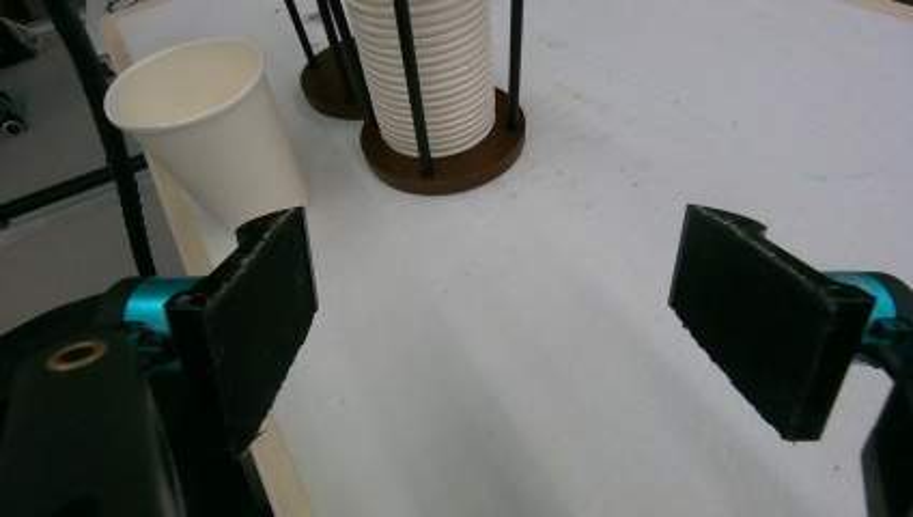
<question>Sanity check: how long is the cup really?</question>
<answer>9.5 cm</answer>
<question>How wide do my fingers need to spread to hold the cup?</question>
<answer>6.1 cm</answer>
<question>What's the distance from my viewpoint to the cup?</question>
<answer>19.6 cm</answer>
